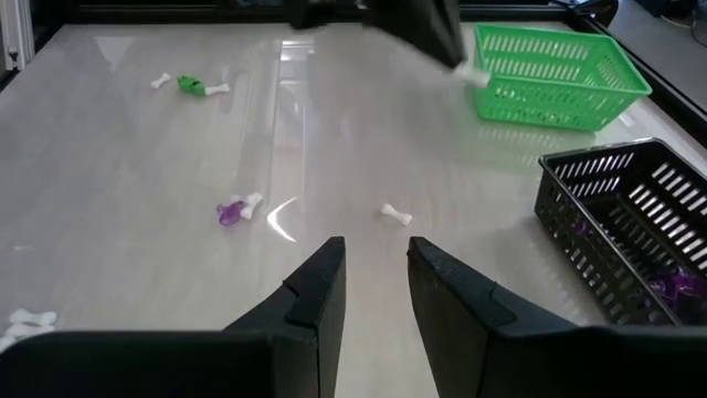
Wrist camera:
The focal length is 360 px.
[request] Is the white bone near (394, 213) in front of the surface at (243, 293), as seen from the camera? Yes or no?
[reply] no
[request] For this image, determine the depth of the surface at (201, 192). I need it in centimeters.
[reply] 29 cm
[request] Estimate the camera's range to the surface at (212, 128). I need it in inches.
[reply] 14 in
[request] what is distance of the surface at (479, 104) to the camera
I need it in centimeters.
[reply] 36 cm
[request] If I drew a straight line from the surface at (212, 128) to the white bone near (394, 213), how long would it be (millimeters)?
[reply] 197 mm
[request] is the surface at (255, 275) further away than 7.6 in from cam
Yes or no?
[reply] yes
